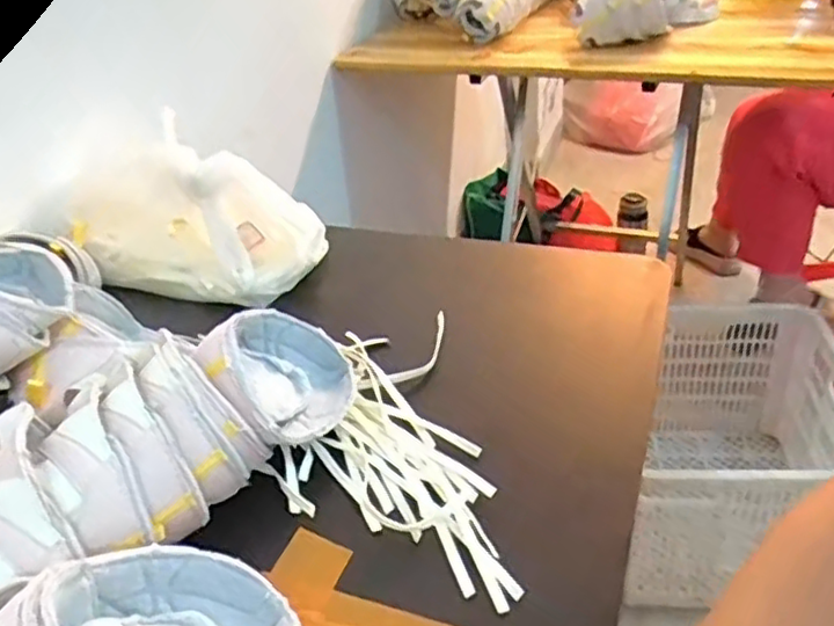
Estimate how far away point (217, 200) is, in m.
0.701
